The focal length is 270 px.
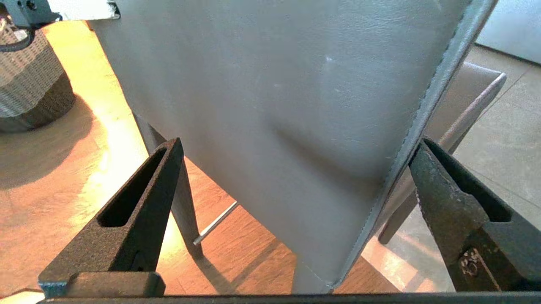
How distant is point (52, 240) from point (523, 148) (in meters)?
1.715

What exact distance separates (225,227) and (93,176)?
543mm

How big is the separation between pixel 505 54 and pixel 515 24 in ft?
0.542

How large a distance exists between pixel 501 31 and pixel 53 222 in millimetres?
2345

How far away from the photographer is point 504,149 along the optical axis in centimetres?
108.7

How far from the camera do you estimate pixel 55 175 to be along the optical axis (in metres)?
0.976

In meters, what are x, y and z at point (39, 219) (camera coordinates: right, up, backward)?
(-0.738, -0.212, -0.853)

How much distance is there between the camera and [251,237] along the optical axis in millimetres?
796

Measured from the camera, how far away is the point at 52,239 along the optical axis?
2.654 ft

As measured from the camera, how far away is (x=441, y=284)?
72.7 cm

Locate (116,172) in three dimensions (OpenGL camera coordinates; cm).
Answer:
(-56.7, -7.0, -98.6)

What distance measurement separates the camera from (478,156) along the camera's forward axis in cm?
105.7

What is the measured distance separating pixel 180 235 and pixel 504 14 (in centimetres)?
203.6

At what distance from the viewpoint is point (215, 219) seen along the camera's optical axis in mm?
831

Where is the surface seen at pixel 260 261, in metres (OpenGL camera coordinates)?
(-0.032, -0.299, -0.751)

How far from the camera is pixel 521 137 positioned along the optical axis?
3.731ft

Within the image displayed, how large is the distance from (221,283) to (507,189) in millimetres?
1014

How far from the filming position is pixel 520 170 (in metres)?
1.014
